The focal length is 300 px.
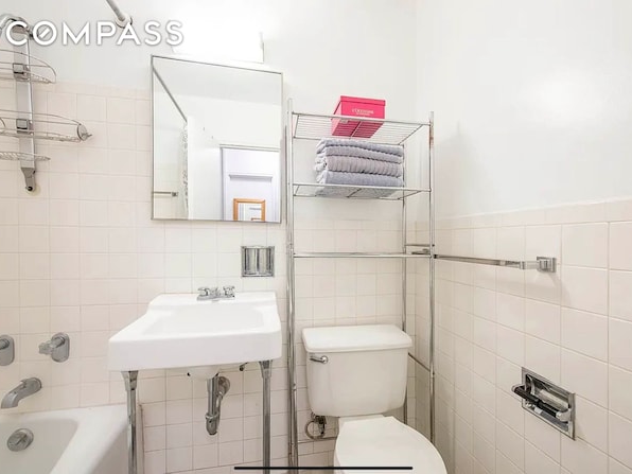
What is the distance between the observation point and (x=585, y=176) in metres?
0.74

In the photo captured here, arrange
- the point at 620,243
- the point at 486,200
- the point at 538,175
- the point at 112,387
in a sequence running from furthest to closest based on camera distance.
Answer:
1. the point at 112,387
2. the point at 486,200
3. the point at 538,175
4. the point at 620,243

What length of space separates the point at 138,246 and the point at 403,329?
4.16ft

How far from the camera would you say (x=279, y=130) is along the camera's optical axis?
1.40 m

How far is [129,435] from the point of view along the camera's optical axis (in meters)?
0.96

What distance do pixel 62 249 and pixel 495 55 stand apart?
1781 millimetres

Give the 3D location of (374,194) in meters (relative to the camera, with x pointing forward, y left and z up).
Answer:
(1.37, -0.27, 0.19)

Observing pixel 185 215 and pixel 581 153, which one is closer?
pixel 581 153

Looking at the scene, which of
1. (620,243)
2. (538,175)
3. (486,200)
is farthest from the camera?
(486,200)

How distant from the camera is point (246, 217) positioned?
1.37m

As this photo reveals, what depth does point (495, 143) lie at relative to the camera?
3.39 feet

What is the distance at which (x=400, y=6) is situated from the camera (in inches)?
59.6

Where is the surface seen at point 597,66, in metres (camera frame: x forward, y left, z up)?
(0.71, -0.67, 0.41)

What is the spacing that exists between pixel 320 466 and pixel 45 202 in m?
1.65

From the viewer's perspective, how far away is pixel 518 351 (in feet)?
3.05

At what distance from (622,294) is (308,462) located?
1408 millimetres

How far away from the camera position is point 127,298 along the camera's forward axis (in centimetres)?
129

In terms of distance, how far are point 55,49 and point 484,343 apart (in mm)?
2007

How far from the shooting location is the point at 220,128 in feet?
4.51

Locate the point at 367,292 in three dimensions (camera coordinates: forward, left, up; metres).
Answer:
(1.48, -0.25, -0.27)

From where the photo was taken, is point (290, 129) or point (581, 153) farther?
point (290, 129)

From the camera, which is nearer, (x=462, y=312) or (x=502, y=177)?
(x=502, y=177)

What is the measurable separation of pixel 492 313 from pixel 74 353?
5.30 ft
